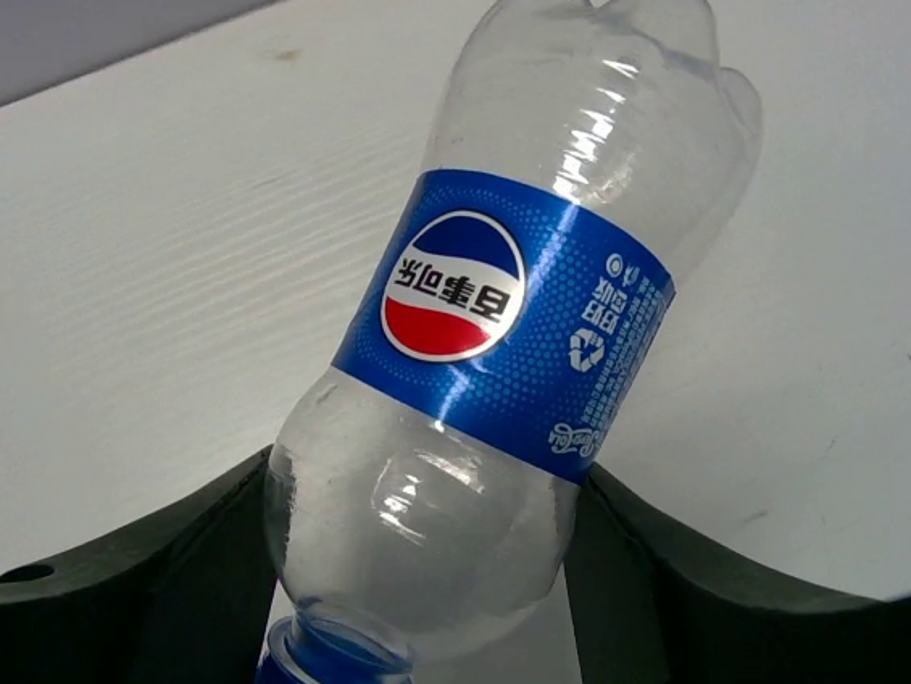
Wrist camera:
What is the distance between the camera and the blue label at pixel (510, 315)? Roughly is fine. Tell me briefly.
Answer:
Somewhere near 109 millimetres.
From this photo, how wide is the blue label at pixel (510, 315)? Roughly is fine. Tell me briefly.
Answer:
My estimate is 53 millimetres.
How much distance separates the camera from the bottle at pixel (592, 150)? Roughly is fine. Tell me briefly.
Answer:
About 115 millimetres.
